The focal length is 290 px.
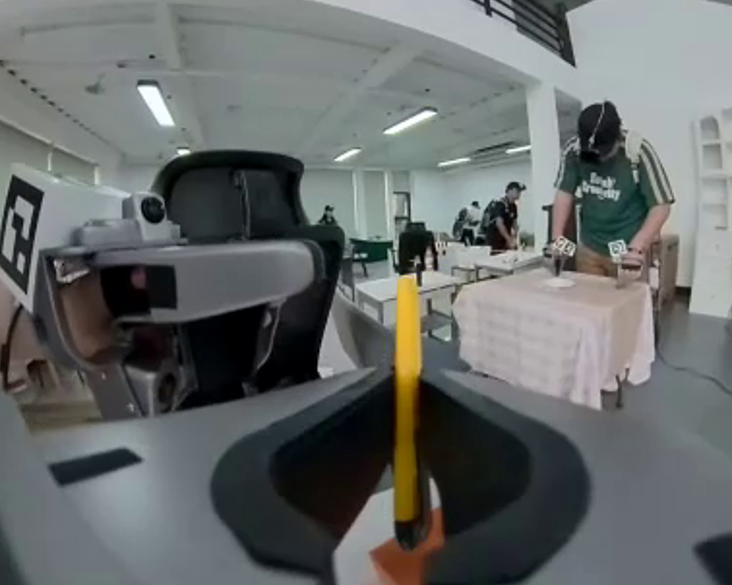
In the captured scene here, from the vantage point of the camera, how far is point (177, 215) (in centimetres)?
42.9

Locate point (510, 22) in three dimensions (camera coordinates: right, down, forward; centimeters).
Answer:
(137.4, -264.8, 188.8)

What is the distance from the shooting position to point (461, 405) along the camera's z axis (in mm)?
86

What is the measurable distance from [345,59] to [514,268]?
7.971ft

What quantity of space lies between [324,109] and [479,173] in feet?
9.616

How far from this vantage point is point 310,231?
23.29 inches

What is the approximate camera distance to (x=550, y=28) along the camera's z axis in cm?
209.1

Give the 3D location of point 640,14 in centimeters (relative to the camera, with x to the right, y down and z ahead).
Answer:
(266.3, -263.6, 126.5)

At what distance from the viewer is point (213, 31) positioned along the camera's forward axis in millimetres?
1577

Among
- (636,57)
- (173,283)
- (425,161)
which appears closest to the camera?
(173,283)

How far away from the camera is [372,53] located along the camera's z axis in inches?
79.99

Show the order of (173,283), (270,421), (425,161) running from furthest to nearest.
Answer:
(425,161) → (173,283) → (270,421)

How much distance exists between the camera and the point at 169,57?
163.5 cm

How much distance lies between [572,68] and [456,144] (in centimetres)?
231.1

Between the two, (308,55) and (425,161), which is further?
(425,161)

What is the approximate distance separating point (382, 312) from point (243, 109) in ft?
10.257

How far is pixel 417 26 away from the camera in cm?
145.6

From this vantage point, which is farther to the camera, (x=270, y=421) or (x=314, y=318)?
(x=314, y=318)

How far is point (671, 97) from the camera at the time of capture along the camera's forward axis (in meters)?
1.403

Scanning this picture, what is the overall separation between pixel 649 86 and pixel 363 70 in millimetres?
2898

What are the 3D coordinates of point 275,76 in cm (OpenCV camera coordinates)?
(-95.8, -203.8, 234.6)

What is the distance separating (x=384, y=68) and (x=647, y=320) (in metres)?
2.729

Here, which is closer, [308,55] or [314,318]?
[314,318]
